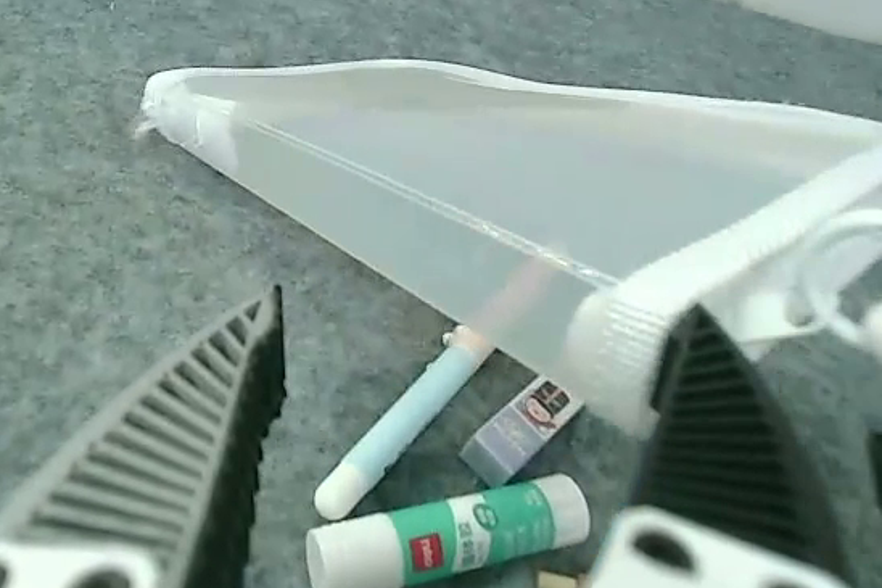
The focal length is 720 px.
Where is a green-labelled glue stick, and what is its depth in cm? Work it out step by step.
Position in the image: (449, 535)
Opposite edges: (309, 572), (583, 499)
Span in the image = √((583 - 309)² + (572 - 499)²) = 284 px
Actual span ≈ 7.6 cm
Depth = focal length · actual span / span in the image = 720 · 7.6 / 284 = 19.3 cm
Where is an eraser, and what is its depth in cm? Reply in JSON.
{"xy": [520, 426], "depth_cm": 21.8}
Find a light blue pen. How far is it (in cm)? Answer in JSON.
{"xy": [408, 422], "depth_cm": 21.1}
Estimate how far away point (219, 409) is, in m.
0.10
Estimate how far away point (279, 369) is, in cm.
12.3
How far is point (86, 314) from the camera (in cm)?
22.3
